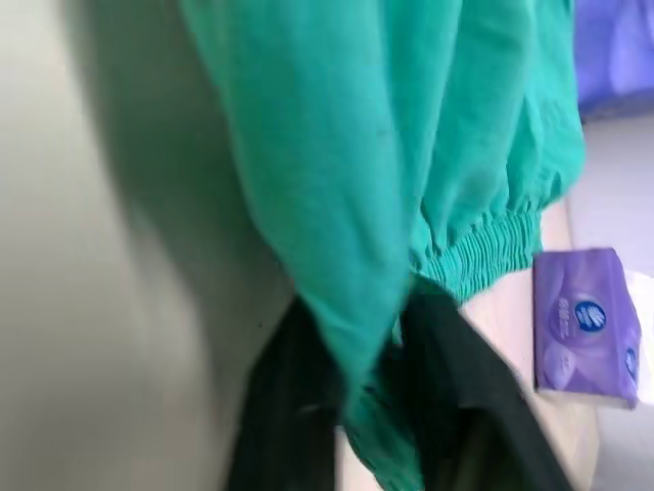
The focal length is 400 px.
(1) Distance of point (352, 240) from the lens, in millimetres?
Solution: 61 millimetres.
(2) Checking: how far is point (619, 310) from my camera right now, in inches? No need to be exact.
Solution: 10 inches.
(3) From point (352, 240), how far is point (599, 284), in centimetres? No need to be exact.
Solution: 28 centimetres.
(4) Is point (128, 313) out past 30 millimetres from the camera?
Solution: Yes.
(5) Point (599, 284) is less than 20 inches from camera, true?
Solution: Yes.
